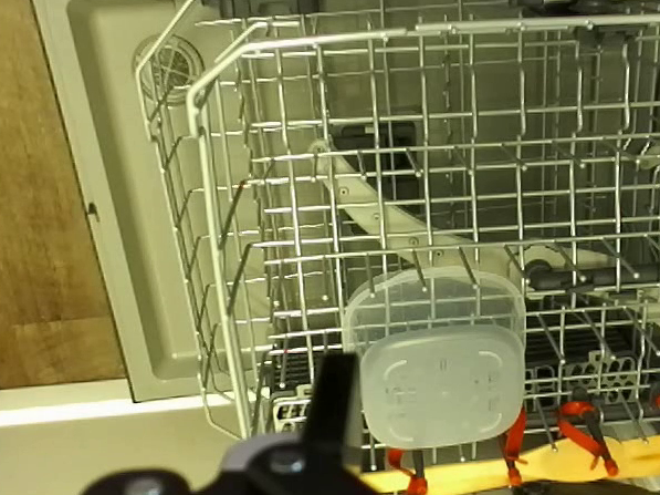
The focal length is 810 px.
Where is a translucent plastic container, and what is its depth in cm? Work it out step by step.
Location: (432, 328)
Endpoints: (434, 268), (434, 446)
Span in pixels = 446 − 268 = 178 px
Physical span ≈ 15.6 cm
Distance from the camera = focal length × physical span ÷ span in pixels = 810 × 15.6 ÷ 178 = 71.0 cm
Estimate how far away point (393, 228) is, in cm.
73.0
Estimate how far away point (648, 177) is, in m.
0.747
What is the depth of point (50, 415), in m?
1.318
